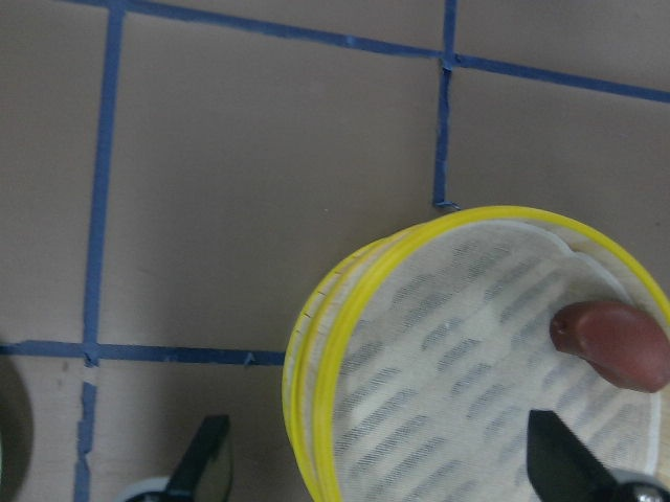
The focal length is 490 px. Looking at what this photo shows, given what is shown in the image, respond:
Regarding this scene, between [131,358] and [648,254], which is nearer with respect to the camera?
[131,358]

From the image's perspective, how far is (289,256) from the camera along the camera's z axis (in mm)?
359

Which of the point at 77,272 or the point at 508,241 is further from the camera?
the point at 77,272

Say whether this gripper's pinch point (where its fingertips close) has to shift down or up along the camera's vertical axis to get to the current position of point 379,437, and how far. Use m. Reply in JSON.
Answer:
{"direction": "down", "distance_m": 0.046}

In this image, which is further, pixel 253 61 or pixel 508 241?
pixel 253 61

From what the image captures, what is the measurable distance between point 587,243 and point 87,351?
0.327m

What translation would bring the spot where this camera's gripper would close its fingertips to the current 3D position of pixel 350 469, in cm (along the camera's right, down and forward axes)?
(-0.6, 6.1, 10.5)

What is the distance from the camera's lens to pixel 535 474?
0.469ft

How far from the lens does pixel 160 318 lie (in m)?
0.341

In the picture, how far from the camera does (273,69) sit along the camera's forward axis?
0.363 metres

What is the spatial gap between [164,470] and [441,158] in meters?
0.307

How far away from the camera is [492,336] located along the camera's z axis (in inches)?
11.54

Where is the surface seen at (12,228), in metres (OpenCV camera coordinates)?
(-0.219, -0.016, 0.326)

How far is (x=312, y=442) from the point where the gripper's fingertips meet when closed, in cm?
9.4

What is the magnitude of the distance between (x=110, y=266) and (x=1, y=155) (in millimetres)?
103

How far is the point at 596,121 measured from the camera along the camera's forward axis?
0.413 meters

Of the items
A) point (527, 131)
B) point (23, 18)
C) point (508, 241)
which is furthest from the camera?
point (527, 131)

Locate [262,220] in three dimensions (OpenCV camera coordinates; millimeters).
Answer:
(-56, -24, 357)

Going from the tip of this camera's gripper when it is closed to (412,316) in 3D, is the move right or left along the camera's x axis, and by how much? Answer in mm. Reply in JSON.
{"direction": "right", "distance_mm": 31}

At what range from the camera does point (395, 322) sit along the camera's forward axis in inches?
10.93

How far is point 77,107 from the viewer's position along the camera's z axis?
0.337 meters

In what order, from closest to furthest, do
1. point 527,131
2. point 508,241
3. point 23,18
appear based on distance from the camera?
point 508,241 → point 23,18 → point 527,131

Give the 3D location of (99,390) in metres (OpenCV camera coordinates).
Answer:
(-0.162, 0.094, 0.331)

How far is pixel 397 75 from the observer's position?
0.381 meters

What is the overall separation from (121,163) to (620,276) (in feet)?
1.088

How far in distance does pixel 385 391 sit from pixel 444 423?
41mm

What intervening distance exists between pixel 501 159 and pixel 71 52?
0.330m
